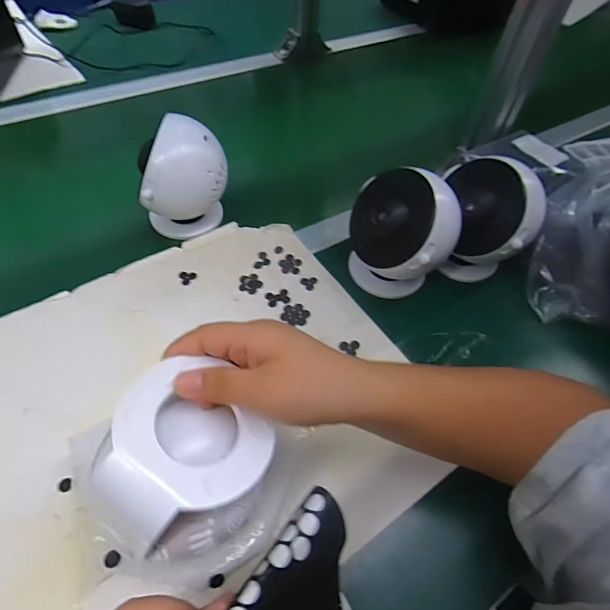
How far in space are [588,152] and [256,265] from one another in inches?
22.79

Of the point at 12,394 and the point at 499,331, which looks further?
the point at 499,331

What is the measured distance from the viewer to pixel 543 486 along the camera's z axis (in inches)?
10.27

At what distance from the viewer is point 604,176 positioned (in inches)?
18.22

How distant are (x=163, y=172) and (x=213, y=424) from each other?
10.96 inches

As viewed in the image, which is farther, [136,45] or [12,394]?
[136,45]

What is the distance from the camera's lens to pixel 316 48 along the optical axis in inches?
31.49

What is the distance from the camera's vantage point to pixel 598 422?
0.259 meters

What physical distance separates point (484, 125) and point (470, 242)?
20.8cm

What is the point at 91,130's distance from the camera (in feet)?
3.840

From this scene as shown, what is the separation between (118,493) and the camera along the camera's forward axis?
0.650ft

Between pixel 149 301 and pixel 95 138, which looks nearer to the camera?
pixel 149 301

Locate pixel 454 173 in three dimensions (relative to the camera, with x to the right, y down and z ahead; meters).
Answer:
(0.157, -0.138, 0.429)

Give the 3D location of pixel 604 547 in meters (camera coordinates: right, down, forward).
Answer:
(0.159, 0.129, 0.217)

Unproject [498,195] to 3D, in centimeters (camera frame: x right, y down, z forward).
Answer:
(19.2, -10.9, 40.6)

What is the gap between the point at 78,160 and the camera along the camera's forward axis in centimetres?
118.6

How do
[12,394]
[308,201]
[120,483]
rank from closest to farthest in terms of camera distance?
1. [120,483]
2. [12,394]
3. [308,201]

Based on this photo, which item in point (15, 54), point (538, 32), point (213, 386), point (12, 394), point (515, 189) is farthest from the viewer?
point (15, 54)

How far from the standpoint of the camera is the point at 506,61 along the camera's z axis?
0.472 meters

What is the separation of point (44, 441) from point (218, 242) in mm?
256

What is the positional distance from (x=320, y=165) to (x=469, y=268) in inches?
27.02

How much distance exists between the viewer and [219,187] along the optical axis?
448 mm

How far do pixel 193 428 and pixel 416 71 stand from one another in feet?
3.644
